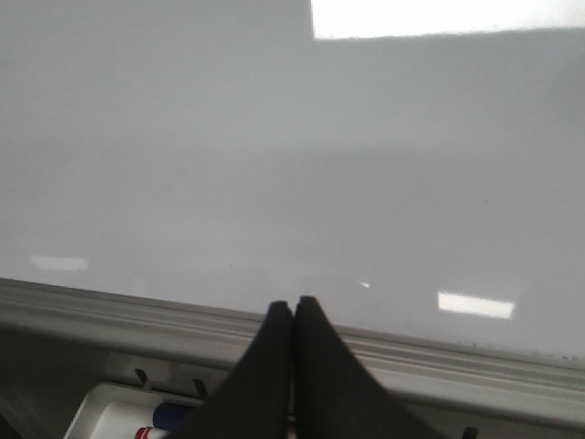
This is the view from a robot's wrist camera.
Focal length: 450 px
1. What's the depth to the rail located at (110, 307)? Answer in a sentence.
It's about 26.4 cm away.
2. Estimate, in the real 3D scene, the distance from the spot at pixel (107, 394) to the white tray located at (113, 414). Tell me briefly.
Just about 1.4 cm.
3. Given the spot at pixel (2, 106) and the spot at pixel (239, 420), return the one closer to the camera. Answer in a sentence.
It's the spot at pixel (239, 420).
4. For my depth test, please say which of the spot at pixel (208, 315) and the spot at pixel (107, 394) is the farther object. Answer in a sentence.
I think the spot at pixel (107, 394).
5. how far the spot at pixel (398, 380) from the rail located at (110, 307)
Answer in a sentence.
I'd say 16.5 cm.
